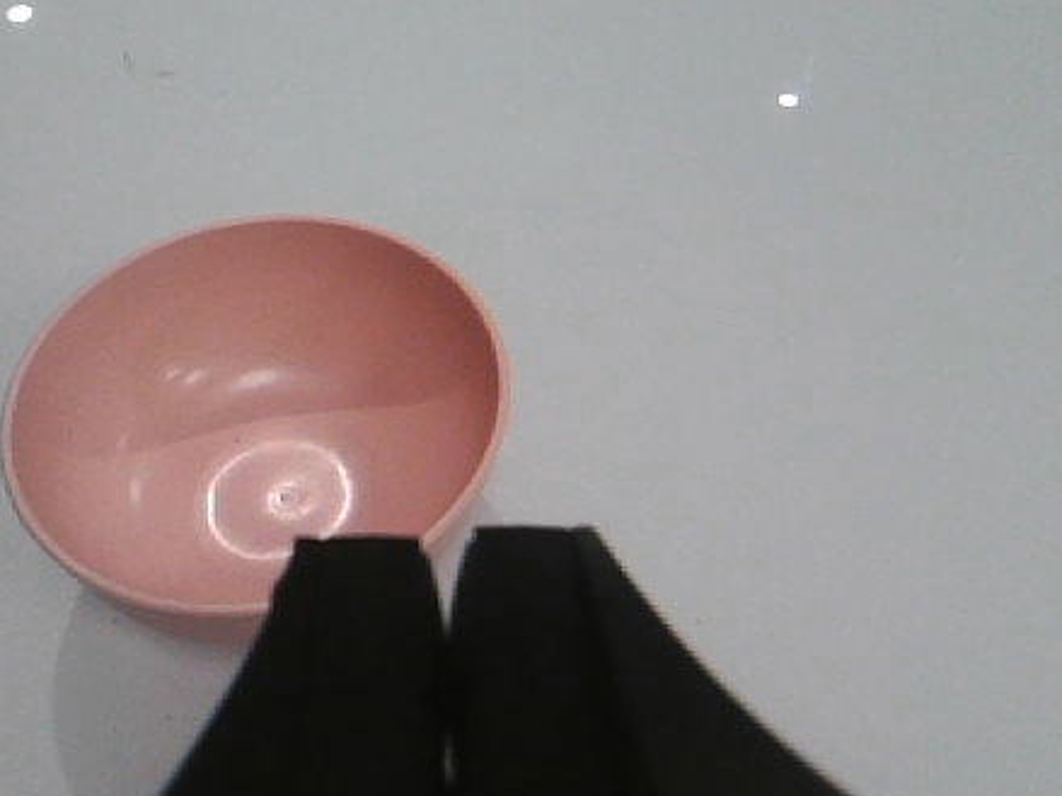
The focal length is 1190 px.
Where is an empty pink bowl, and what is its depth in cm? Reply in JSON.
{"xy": [260, 412], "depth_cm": 36.8}
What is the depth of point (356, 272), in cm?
36.1
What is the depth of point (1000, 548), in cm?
34.4
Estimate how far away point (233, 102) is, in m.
0.505
